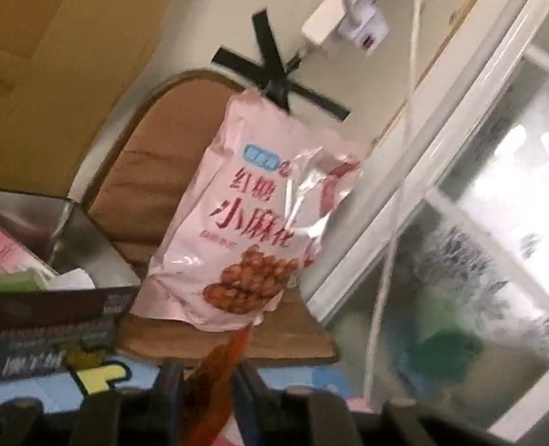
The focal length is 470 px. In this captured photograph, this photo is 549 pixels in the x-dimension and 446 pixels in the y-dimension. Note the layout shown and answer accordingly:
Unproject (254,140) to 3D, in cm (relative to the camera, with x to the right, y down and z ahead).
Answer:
(-1.5, -6.9, 38.9)

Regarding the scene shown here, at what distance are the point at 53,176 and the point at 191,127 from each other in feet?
0.434

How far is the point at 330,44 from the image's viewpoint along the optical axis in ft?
1.445

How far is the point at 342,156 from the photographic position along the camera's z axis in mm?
497

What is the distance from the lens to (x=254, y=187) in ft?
1.325

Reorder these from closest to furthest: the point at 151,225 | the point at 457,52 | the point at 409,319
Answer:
1. the point at 151,225
2. the point at 457,52
3. the point at 409,319

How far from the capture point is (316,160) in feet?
1.493

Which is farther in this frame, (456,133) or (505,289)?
(456,133)

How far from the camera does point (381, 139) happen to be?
0.665m

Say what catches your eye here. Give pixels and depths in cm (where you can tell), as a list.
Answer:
- red snack packet [205, 426]
- chair [153, 155]: 41.7 cm
- large pink snack bag [245, 230]: 41.6 cm

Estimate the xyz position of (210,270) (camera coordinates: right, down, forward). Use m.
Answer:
(-0.058, 0.043, 0.426)

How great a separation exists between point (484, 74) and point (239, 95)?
438 mm

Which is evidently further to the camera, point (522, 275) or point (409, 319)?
point (409, 319)

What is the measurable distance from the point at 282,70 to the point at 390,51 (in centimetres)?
18.3

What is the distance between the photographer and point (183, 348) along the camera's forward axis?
0.409m

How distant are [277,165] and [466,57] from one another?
0.387 metres

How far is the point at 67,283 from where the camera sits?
332 mm

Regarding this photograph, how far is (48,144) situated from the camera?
351 mm
